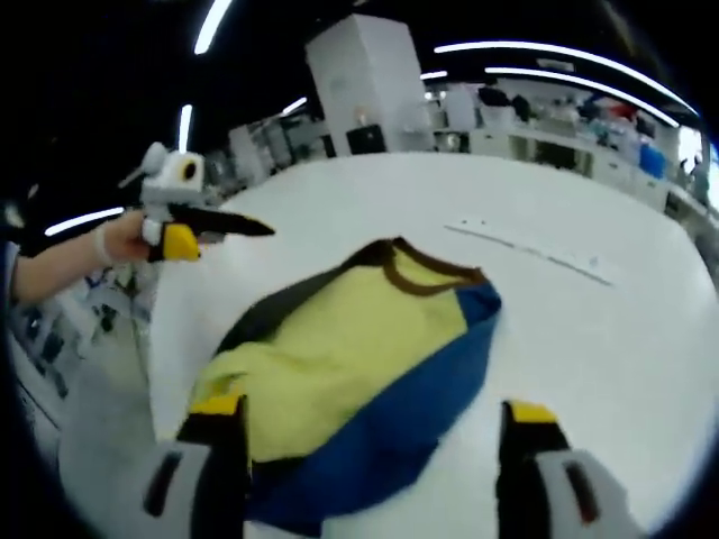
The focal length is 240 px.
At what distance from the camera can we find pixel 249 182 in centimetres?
472.3

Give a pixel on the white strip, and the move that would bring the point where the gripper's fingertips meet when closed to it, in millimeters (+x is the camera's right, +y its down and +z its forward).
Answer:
(529, 250), offset (222, -115, 156)

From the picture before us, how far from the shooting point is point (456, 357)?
6.52 inches

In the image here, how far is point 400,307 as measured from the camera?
25.9 cm

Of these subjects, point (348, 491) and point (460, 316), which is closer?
point (348, 491)

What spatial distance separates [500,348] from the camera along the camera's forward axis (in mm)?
195

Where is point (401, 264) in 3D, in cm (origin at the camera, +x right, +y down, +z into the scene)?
(4.3, -3.7, 31.3)

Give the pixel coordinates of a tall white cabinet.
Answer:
(354,84)

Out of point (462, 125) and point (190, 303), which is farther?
point (462, 125)

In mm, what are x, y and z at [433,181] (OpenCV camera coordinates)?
(172, -302, 576)

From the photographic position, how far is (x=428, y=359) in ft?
0.53

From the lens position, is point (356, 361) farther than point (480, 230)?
No

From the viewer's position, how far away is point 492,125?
153.4cm

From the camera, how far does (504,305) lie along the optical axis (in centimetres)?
22.9

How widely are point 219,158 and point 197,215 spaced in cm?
583.8

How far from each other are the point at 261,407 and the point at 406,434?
109 millimetres

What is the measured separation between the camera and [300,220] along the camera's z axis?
0.56 metres

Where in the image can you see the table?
[629,336]

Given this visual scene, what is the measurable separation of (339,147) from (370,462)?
10.842ft

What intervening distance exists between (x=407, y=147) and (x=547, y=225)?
2653 mm
